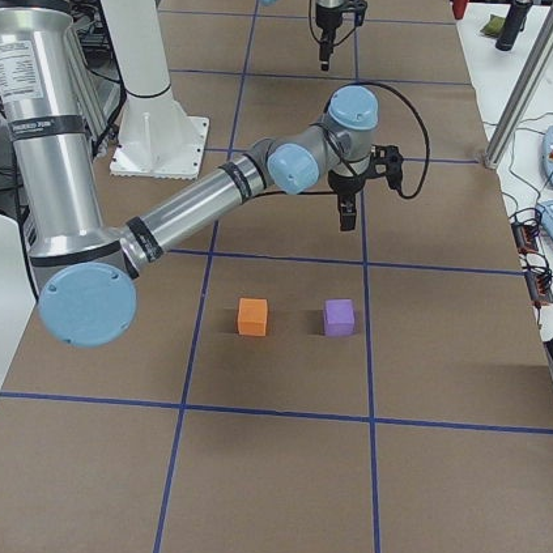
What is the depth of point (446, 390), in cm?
104.2
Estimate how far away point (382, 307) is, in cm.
115.6
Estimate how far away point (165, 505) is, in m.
0.912
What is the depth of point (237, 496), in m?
0.919
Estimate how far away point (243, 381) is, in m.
1.055
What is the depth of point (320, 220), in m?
1.314
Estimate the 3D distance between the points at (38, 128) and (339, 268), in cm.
80.5
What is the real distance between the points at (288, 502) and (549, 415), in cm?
57.3
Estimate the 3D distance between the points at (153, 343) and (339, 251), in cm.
51.8
